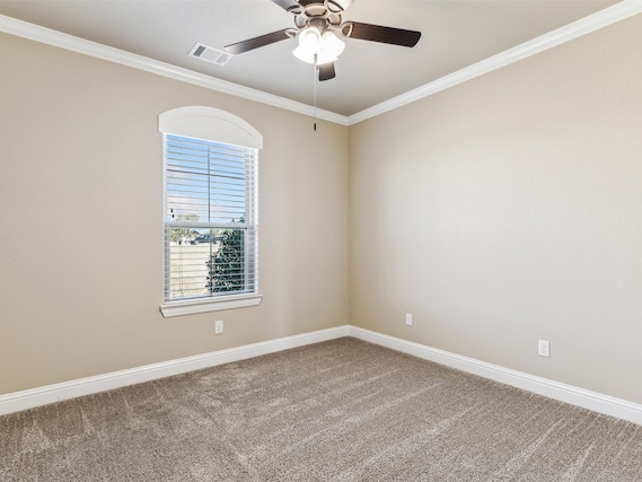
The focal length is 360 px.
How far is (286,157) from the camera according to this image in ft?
13.1

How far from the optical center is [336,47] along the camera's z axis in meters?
2.08

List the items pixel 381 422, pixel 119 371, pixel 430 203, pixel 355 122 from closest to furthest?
pixel 381 422 < pixel 119 371 < pixel 430 203 < pixel 355 122

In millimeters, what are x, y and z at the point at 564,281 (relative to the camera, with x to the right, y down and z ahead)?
(1809, 301, 2607)

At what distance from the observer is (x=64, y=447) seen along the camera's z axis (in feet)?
7.14

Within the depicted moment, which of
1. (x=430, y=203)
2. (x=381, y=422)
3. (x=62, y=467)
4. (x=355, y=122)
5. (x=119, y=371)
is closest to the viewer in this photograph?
(x=62, y=467)

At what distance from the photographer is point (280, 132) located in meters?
3.95

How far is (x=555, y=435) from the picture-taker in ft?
7.14

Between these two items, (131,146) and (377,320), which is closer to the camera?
(131,146)

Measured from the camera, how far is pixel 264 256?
3863 mm

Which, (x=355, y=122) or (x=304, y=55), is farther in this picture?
(x=355, y=122)

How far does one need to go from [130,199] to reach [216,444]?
2.05 meters

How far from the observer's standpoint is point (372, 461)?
1.98 meters

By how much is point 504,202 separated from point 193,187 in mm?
2777

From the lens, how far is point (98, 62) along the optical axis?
293 centimetres

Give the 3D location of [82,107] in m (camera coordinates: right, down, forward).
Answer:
(-1.85, -1.04, 2.88)

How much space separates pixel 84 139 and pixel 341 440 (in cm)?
289

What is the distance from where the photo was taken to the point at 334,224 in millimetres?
4415

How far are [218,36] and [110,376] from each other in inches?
110

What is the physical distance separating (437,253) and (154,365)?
2.78 metres

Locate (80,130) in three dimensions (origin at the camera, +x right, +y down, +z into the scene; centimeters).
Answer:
(-186, -86, 288)

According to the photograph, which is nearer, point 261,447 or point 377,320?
point 261,447

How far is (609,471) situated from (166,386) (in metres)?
3.03
